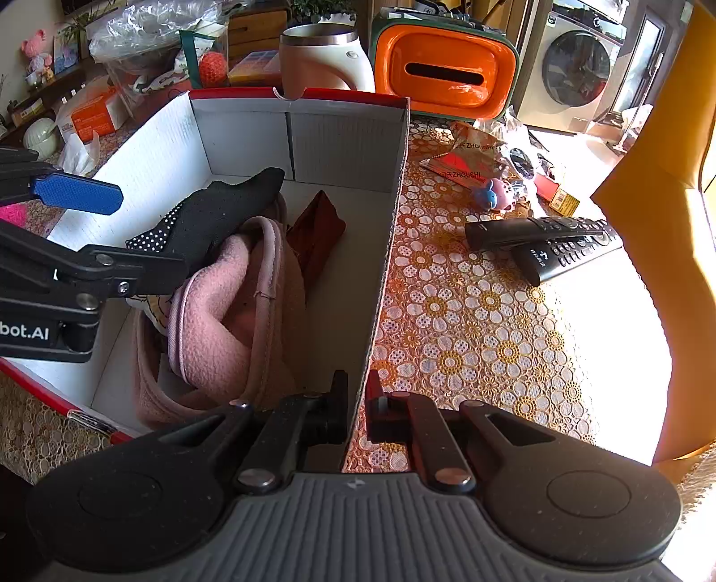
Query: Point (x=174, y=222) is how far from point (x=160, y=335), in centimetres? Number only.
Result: 7.1
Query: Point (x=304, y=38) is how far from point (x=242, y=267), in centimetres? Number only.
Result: 26.8
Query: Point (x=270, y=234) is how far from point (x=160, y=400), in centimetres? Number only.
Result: 10.9
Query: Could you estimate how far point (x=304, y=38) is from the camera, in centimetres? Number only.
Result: 26.5
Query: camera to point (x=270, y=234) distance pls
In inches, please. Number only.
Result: 7.1
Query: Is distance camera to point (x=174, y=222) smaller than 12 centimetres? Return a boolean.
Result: False
